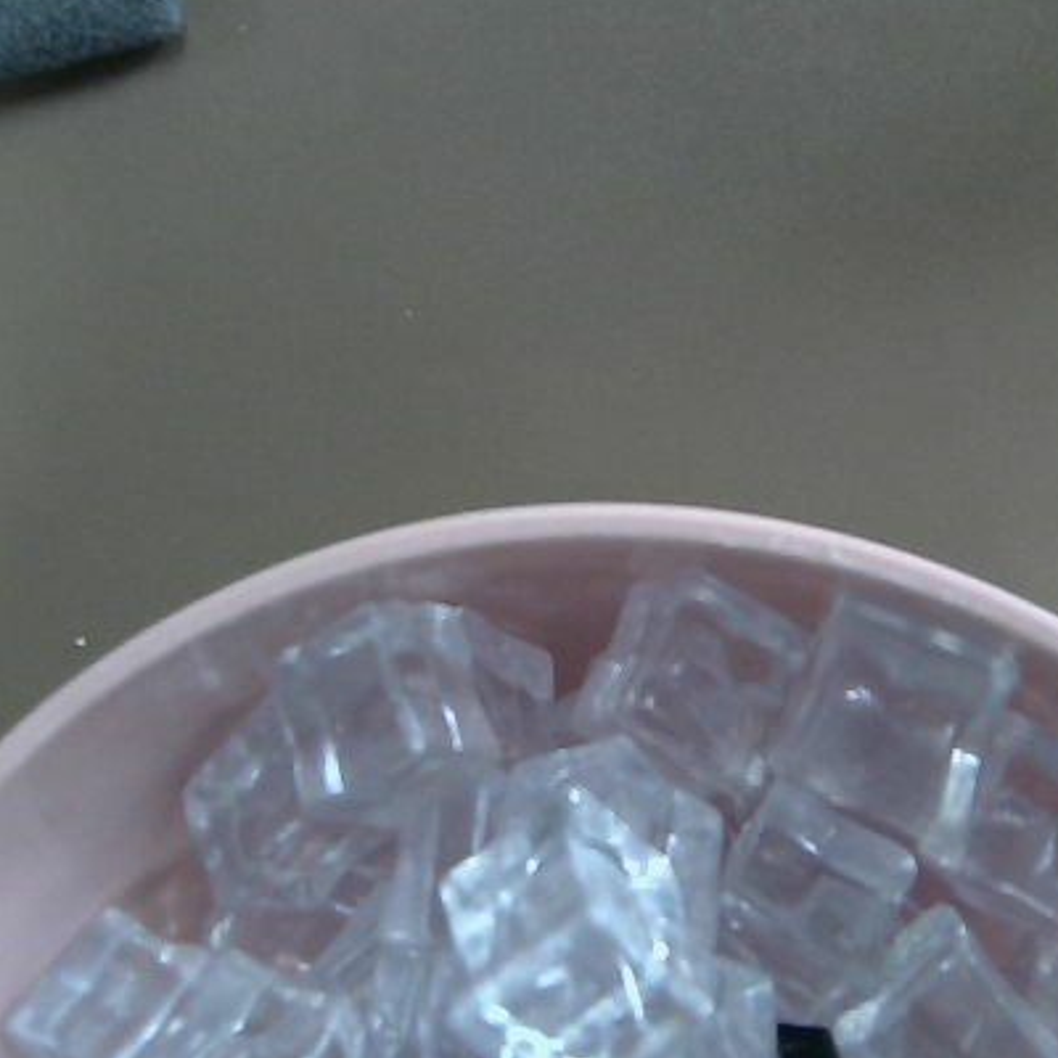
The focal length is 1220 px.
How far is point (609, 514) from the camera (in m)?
0.13
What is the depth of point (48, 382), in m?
0.24
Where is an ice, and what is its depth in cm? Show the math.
Location: (696, 675)
Edges: (612, 640), (777, 723)
Apparent span = √((777 − 612)² + (723 − 640)²) = 185 px
Physical span ≈ 2.4 cm
Depth = focal length × physical span ÷ apparent span = 1220 × 2.4 ÷ 185 = 15.8 cm
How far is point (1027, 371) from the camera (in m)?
0.22
